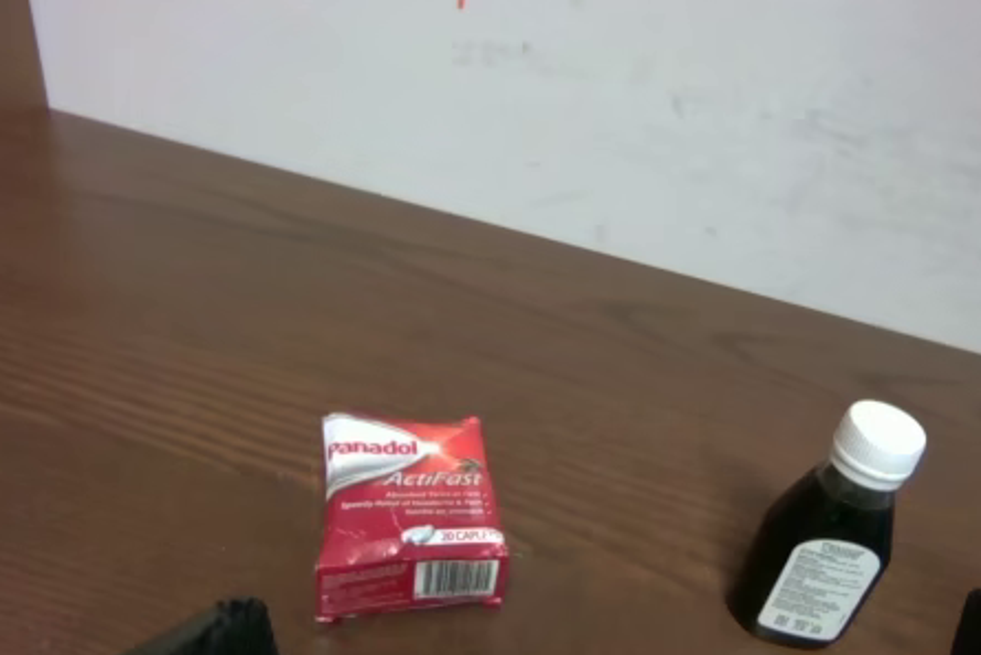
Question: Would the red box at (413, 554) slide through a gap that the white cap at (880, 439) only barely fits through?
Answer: No

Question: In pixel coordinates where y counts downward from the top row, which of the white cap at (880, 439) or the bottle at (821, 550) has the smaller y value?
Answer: The white cap

